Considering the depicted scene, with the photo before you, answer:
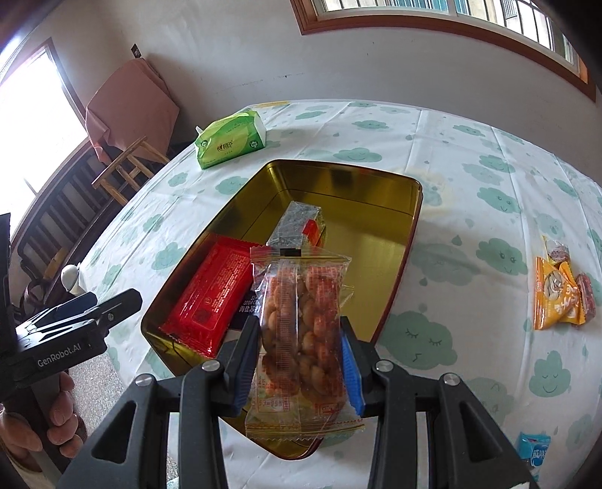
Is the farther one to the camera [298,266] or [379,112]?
[379,112]

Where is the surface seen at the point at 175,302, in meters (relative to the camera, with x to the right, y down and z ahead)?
(-0.114, 0.040, 0.195)

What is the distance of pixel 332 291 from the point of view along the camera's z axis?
0.387ft

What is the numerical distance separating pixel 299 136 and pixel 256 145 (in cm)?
8.0

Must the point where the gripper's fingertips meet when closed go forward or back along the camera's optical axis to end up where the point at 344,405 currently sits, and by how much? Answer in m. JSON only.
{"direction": "back", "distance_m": 0.040}

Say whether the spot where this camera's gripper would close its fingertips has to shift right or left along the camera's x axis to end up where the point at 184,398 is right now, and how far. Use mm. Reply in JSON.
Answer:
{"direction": "left", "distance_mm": 36}

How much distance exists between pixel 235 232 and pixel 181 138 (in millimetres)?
2552

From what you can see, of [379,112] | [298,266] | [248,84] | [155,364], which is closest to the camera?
[298,266]

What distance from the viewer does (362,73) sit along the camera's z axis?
32.62 inches

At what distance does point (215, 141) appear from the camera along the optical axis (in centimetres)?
37.2

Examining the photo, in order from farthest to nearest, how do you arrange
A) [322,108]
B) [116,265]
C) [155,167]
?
[155,167]
[322,108]
[116,265]

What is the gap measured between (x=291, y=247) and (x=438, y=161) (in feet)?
0.82

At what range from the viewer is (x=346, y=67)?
0.84 metres

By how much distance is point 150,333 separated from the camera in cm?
17.1

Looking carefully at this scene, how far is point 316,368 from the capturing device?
97 mm

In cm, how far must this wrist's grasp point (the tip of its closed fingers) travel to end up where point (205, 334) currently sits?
8.3

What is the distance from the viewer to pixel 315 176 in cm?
24.6

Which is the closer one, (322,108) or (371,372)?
(371,372)

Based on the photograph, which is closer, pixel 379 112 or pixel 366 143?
pixel 366 143

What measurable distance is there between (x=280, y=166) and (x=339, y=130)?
19.3 cm

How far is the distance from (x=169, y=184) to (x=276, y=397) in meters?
0.49

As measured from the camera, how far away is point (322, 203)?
0.26 metres

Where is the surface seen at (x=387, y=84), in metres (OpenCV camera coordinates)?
(0.440, -0.849, 0.809)

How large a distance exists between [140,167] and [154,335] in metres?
1.17

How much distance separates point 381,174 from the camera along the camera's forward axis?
0.649 ft

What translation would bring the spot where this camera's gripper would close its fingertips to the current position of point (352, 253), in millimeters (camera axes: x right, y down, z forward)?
(52, -43, 85)

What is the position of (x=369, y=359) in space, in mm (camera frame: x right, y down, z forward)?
(28, 38, 81)
